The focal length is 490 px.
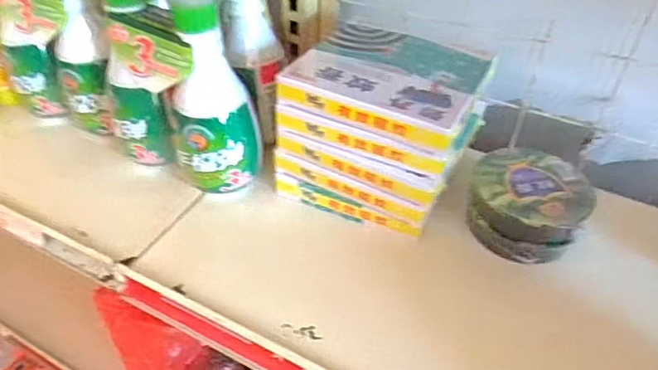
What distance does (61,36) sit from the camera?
457mm

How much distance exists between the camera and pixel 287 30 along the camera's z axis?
20.18 inches

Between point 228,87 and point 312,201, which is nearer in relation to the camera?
point 228,87

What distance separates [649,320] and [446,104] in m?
0.236

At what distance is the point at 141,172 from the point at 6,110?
0.187 m

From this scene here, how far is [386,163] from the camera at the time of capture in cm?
37.6

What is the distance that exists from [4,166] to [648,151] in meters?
0.691

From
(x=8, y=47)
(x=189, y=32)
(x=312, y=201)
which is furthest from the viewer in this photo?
(x=8, y=47)

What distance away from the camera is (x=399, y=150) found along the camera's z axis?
364 mm

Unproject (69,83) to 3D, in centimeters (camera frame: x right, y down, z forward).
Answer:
(-25.3, -9.9, 47.4)

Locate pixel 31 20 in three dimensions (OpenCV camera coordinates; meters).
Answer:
(-0.282, -0.155, 0.460)

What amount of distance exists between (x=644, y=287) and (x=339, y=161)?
272mm

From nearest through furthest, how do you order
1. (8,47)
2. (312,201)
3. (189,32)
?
(189,32) < (312,201) < (8,47)

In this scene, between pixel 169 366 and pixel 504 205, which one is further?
pixel 169 366

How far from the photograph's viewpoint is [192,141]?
410 mm

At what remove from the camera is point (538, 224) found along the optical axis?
0.373 metres

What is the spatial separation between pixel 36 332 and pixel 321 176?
0.656 metres

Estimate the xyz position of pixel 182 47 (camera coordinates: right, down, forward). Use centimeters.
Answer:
(-11.4, -10.7, 37.9)

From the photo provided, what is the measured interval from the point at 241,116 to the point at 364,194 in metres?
0.124

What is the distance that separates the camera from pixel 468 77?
0.391 meters

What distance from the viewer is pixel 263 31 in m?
0.453

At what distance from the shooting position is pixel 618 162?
0.515 meters

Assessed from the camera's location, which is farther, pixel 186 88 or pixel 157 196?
pixel 157 196
